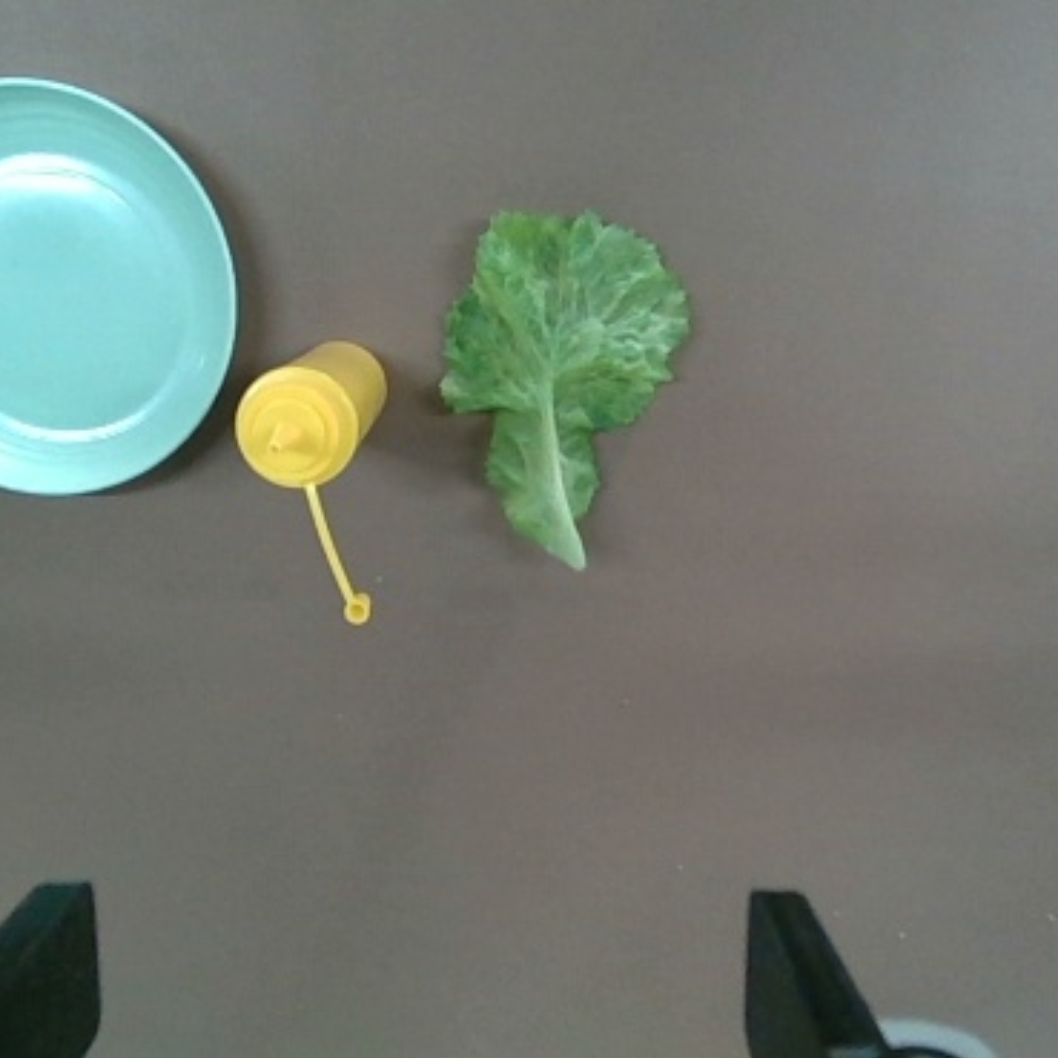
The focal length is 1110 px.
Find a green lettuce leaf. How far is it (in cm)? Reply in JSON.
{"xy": [572, 313], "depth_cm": 54.3}
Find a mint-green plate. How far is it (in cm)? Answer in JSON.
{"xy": [30, 256], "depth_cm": 55.2}
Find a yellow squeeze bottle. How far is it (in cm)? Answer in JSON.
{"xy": [311, 408], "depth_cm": 42.2}
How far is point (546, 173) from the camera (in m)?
0.541
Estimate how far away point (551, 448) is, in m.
0.545
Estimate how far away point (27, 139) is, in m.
0.534
